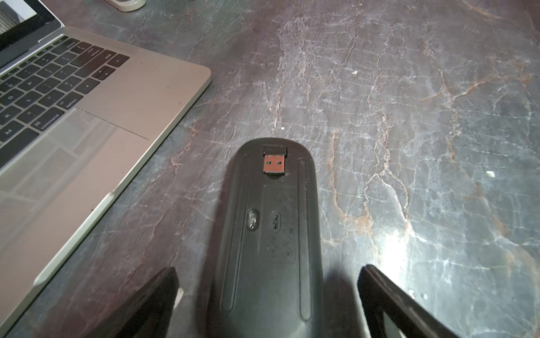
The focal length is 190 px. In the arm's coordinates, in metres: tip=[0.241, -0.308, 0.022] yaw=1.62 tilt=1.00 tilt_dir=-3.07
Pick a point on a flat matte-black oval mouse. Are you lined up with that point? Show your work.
Flat matte-black oval mouse: at (269, 234)
Going straight down, the gripper lands at: (268, 274)
Offset right in the picture: about 0.001 m
Offset up in the picture: about 0.016 m
Picture right, in the arm's axes = (cos(yaw), sin(yaw)) = (cos(1.62), sin(1.62)) = (-0.049, 0.999)
Picture up, in the arm's axes = (-sin(yaw), cos(yaw)) = (-0.999, -0.049)
Move = offset right * picture right + offset up * picture up = 0.001 * (-0.049, 0.999) + 0.016 * (-0.999, -0.049) = (-0.016, 0.000) m
Goal = tip + move = (0.241, -0.308) + (-0.016, 0.000) = (0.225, -0.308) m
Distance to move = sqrt((-0.016)^2 + 0.000^2) = 0.016 m
Lined up (within 0.02 m)? 0.016 < 0.02, so yes
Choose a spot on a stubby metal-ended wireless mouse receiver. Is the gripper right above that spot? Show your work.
Stubby metal-ended wireless mouse receiver: at (274, 163)
Going straight down, the gripper lands at: (268, 274)
Offset right in the picture: about 0.004 m
Offset up in the picture: about 0.054 m
Picture right, in the arm's axes = (cos(yaw), sin(yaw)) = (cos(1.62), sin(1.62)) = (-0.049, 0.999)
Picture up, in the arm's axes = (-sin(yaw), cos(yaw)) = (-0.999, -0.049)
Move = offset right * picture right + offset up * picture up = 0.004 * (-0.049, 0.999) + 0.054 * (-0.999, -0.049) = (-0.054, 0.001) m
Goal = tip + move = (0.241, -0.308) + (-0.054, 0.001) = (0.187, -0.307) m
Distance to move = sqrt((-0.054)^2 + 0.001^2) = 0.054 m
Lined up (within 0.02 m)? 0.054 >= 0.02, so no
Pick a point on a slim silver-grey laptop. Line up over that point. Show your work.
Slim silver-grey laptop: at (87, 140)
Going straight down, the gripper lands at: (268, 274)
Offset right in the picture: about -0.142 m
Offset up in the picture: about 0.088 m
Picture right, in the arm's axes = (cos(yaw), sin(yaw)) = (cos(1.62), sin(1.62)) = (-0.049, 0.999)
Picture up, in the arm's axes = (-sin(yaw), cos(yaw)) = (-0.999, -0.049)
Move = offset right * picture right + offset up * picture up = -0.142 * (-0.049, 0.999) + 0.088 * (-0.999, -0.049) = (-0.081, -0.146) m
Goal = tip + move = (0.241, -0.308) + (-0.081, -0.146) = (0.160, -0.454) m
Distance to move = sqrt((-0.081)^2 + (-0.146)^2) = 0.167 m
Lined up before moving (within 0.02 m)? 0.167 >= 0.02, so no
